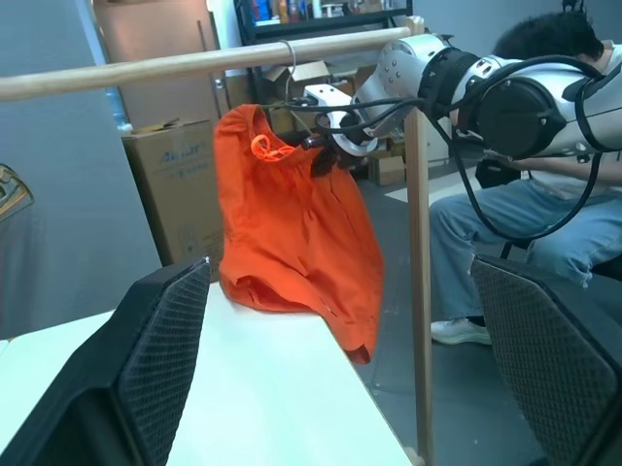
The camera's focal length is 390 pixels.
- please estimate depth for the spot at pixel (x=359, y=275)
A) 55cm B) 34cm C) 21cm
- A
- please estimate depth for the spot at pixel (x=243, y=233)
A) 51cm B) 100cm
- A
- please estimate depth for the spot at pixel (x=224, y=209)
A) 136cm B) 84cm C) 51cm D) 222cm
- C
